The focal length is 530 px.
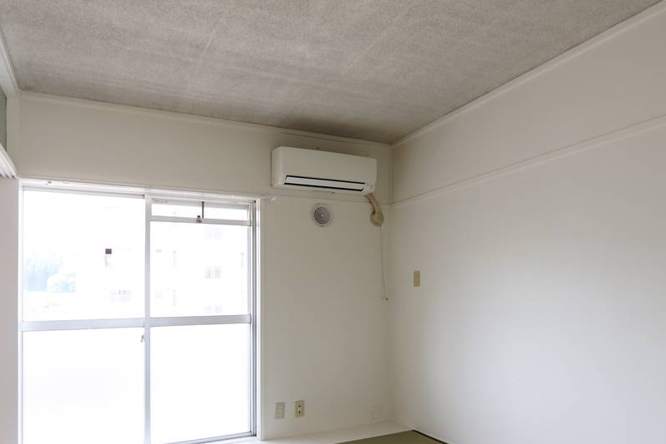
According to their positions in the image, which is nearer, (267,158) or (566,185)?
(566,185)

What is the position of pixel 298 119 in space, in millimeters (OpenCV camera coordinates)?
(-291, -866, 4519)

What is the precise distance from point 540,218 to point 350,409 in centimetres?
247

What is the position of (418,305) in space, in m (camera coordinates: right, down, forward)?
(0.76, 0.74, 4.66)

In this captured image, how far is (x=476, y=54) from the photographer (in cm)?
328

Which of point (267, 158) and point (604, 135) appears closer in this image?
point (604, 135)

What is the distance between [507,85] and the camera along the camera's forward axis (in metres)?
3.75

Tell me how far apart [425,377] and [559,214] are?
194cm

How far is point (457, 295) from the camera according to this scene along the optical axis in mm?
4185

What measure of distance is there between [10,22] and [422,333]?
3.66 metres

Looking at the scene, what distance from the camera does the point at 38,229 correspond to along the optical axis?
4008 mm

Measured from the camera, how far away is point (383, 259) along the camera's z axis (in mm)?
5092

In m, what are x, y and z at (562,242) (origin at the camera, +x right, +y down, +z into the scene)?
(1.43, 0.13, 3.30)

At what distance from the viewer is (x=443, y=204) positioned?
174 inches

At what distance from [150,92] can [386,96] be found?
173cm

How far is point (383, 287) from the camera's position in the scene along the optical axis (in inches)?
200

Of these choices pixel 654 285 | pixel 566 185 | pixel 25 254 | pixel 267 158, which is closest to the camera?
pixel 654 285

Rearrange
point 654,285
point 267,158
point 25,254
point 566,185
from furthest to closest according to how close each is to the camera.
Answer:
point 267,158, point 25,254, point 566,185, point 654,285

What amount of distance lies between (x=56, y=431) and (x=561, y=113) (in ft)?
13.8

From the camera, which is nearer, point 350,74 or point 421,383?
point 350,74

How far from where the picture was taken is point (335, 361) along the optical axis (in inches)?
187

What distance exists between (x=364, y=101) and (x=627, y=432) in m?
2.77

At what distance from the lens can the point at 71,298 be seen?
4.03 meters
